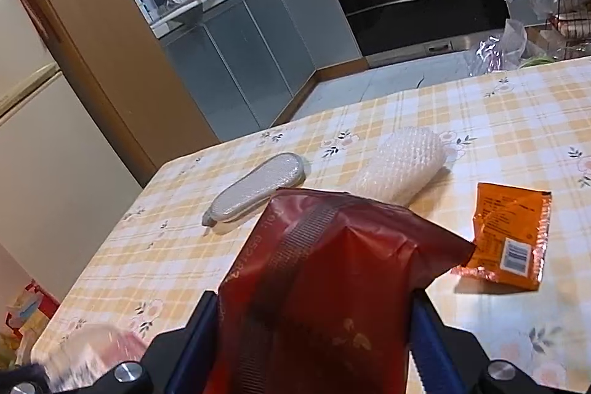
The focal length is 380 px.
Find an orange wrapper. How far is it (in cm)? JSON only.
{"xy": [510, 217], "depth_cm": 32.0}
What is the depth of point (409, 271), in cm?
10.6
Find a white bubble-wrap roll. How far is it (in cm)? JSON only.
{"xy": [411, 155], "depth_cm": 39.4}
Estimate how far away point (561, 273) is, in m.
0.27
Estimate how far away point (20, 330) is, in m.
1.02
